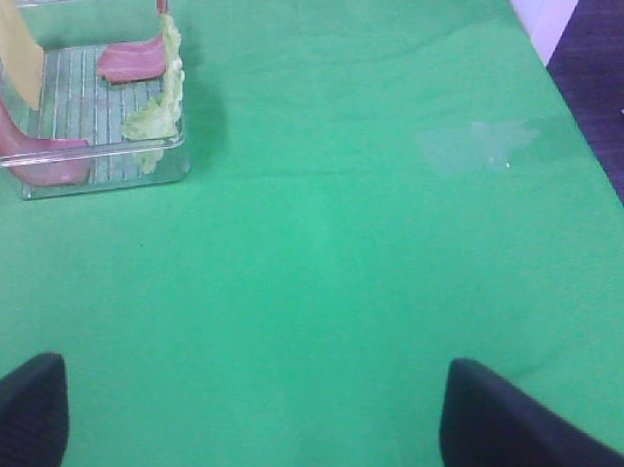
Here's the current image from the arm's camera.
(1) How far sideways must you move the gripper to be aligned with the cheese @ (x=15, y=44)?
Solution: 18.1 cm to the left.
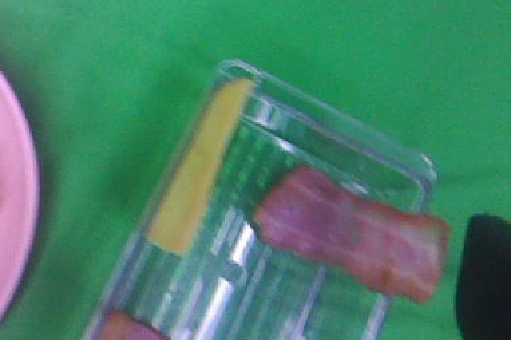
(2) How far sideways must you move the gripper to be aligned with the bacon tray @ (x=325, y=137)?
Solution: 6.4 cm to the right.
